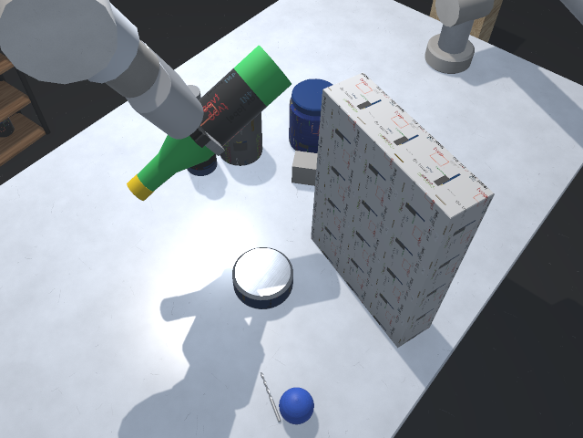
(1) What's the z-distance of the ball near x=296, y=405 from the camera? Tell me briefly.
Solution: Roughly 66.0 centimetres from the viewpoint.
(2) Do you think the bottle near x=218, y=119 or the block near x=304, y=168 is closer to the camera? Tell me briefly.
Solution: The bottle is nearer.
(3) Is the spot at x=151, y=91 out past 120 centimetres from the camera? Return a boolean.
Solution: False
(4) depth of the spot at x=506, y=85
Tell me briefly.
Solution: Roughly 107.2 centimetres.
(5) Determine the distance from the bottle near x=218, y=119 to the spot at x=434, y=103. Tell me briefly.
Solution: I get 52.8 centimetres.
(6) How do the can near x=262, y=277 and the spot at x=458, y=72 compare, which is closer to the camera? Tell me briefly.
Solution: The closer one is the can near x=262, y=277.
